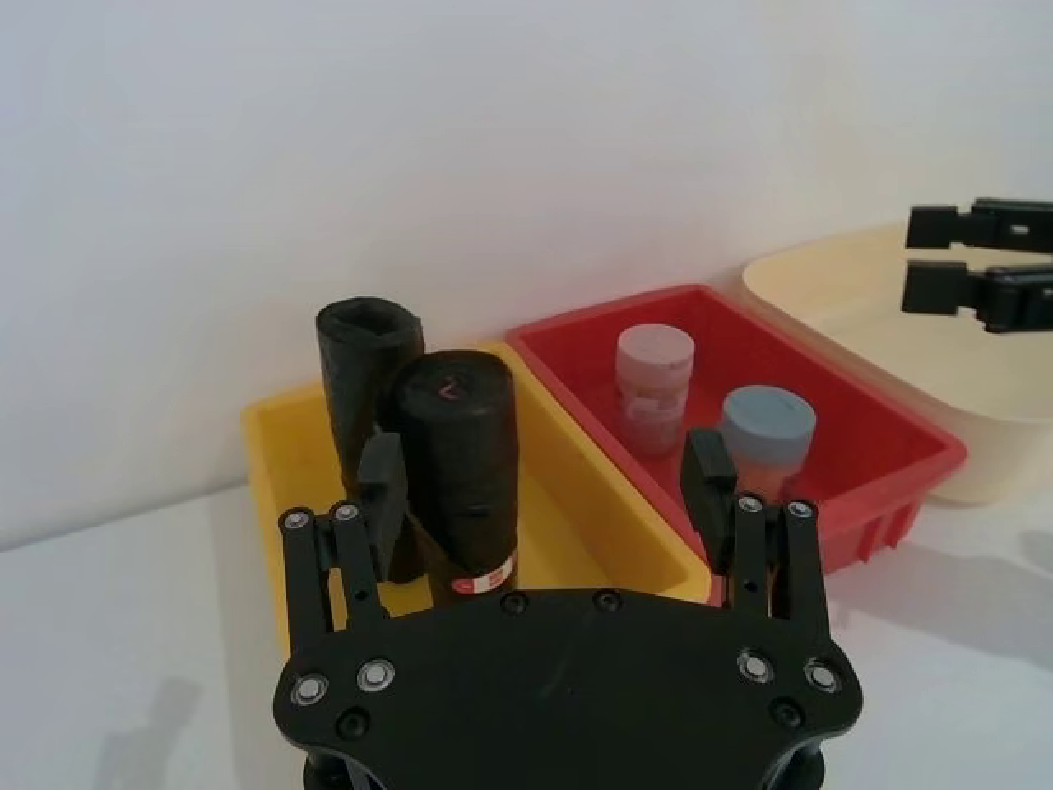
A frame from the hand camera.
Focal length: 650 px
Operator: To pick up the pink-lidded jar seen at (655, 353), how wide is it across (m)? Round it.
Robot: Somewhere near 0.05 meters.
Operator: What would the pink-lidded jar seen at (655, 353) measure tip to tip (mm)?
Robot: Looks like 94 millimeters.
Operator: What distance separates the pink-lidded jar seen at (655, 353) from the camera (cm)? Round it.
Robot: The pink-lidded jar seen at (655, 353) sits about 44 centimeters away.
